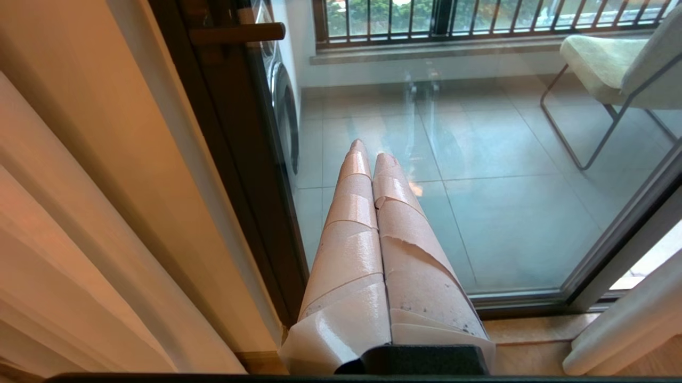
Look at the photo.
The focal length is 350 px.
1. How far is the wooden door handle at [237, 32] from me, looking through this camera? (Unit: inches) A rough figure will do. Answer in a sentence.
In camera coordinates, the wooden door handle at [237, 32] has a depth of 15 in.
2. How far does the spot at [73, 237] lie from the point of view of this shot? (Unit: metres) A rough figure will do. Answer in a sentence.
Measured from the camera, the spot at [73, 237] is 0.35 m away.
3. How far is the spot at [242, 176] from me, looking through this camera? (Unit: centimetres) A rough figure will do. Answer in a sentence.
In this image, the depth of the spot at [242, 176] is roughly 56 cm.
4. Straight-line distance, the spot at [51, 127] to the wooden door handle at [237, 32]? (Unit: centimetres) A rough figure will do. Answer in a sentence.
The Euclidean distance from the spot at [51, 127] to the wooden door handle at [237, 32] measures 22 cm.
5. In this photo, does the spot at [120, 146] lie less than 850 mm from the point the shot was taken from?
Yep
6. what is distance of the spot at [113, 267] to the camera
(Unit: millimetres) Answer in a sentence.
The camera sees the spot at [113, 267] at a depth of 414 mm.
